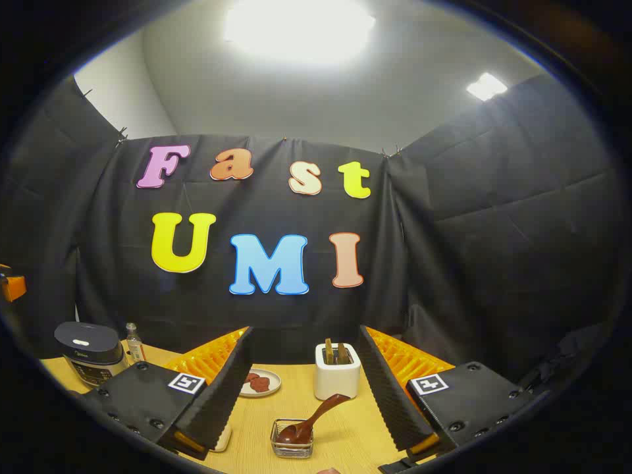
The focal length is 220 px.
### Say the depth of the point at (268,237).
1.03 m

### Distance of the point at (185,106) from the lens?
2.16 m

### Which one is closer to the lens, the point at (357,130) or the point at (176,205), in this image?
The point at (176,205)

